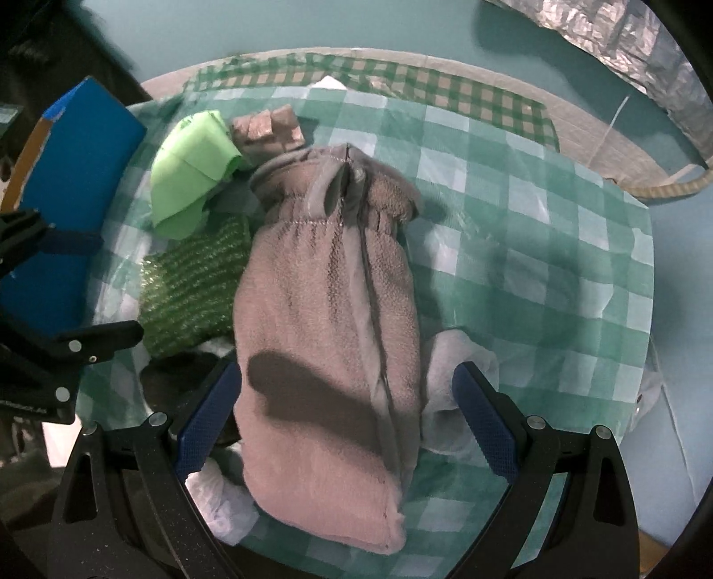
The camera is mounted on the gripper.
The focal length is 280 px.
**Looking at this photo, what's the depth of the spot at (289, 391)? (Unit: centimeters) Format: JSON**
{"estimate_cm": 11.3}

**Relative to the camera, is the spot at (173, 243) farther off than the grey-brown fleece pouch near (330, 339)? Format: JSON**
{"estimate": true}

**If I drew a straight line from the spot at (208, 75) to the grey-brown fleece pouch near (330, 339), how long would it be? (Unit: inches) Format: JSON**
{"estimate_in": 39.2}

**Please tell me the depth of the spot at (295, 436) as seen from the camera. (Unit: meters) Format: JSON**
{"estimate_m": 0.113}

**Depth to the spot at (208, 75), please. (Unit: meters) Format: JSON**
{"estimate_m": 0.624}

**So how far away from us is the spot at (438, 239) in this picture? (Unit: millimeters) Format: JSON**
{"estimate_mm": 164}

